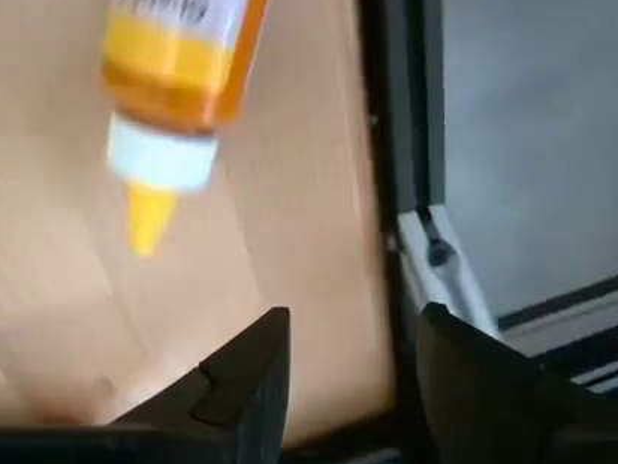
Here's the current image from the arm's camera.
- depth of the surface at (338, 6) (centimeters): 14.7
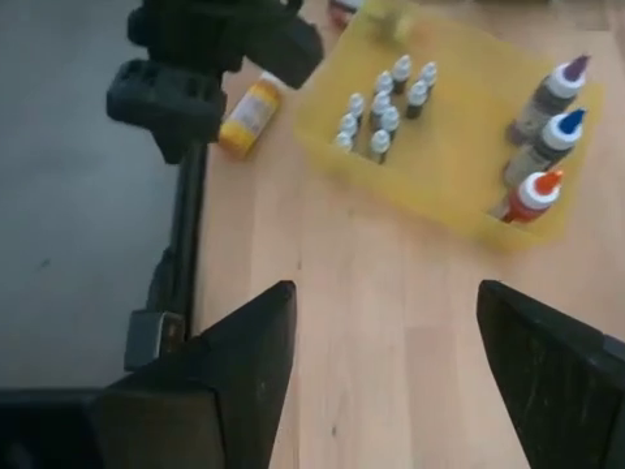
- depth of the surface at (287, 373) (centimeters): 9.4
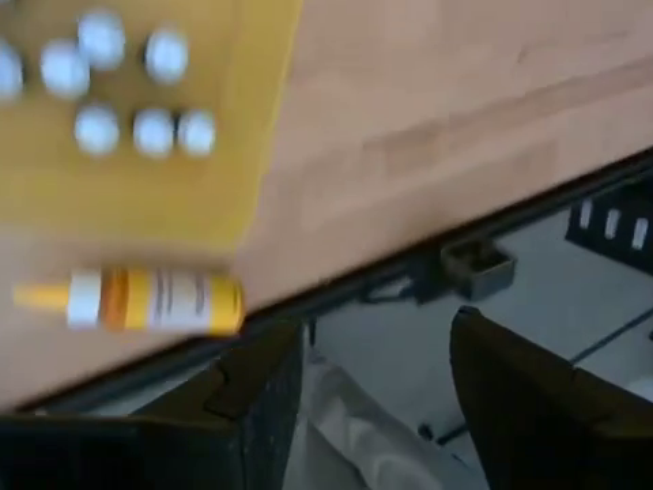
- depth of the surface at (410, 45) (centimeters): 28.8
